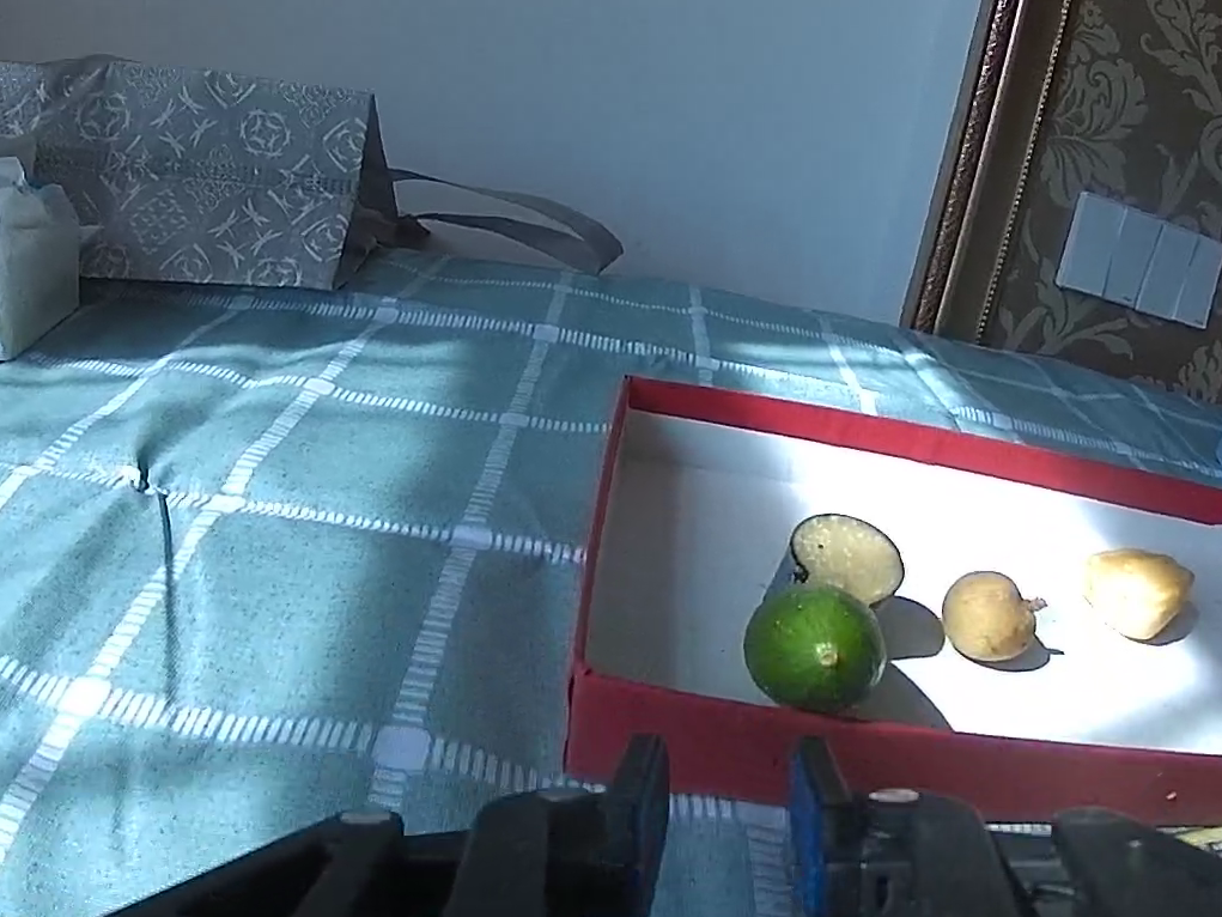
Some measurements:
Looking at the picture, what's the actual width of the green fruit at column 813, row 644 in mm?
32
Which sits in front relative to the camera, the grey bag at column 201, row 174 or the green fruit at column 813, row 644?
green fruit
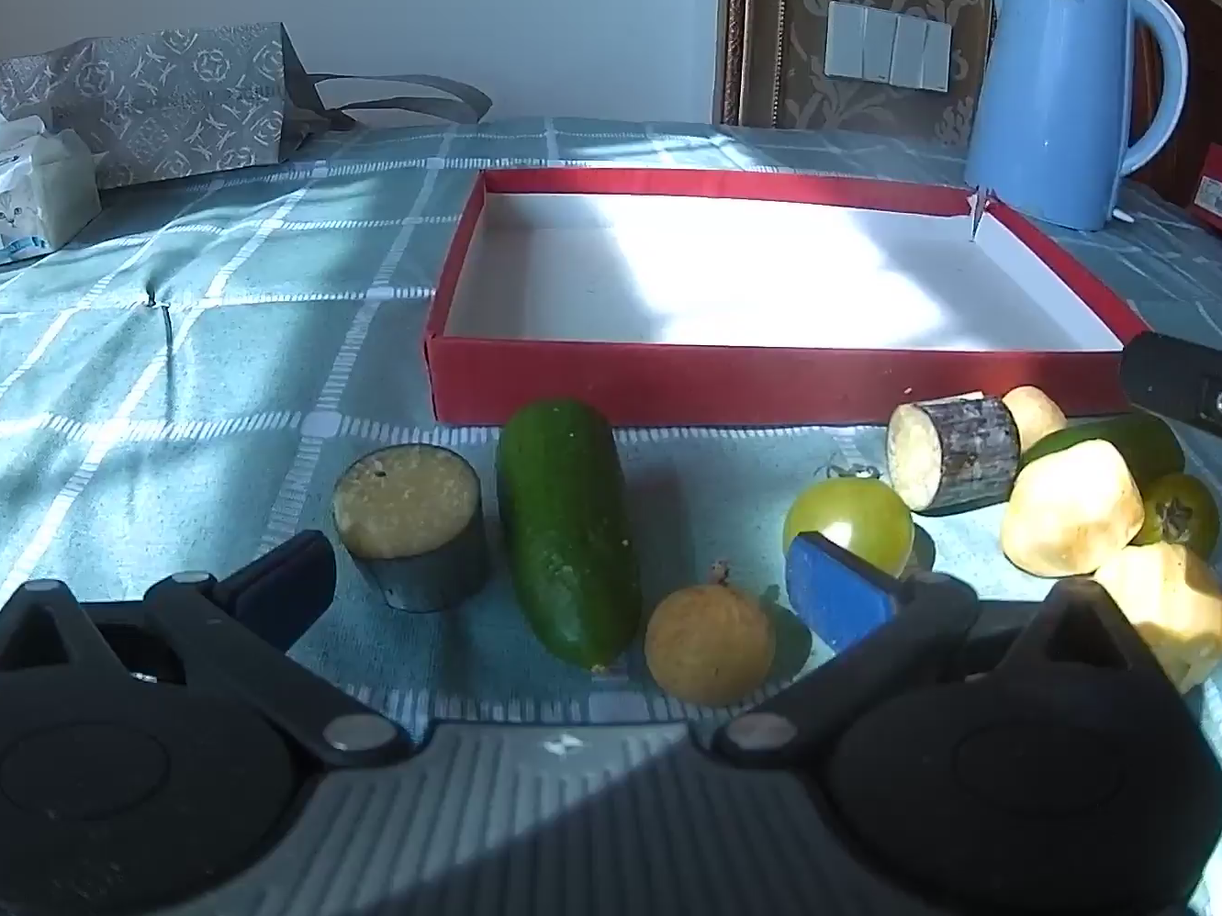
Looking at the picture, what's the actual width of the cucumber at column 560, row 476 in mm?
29
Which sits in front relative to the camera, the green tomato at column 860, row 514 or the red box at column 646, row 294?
green tomato
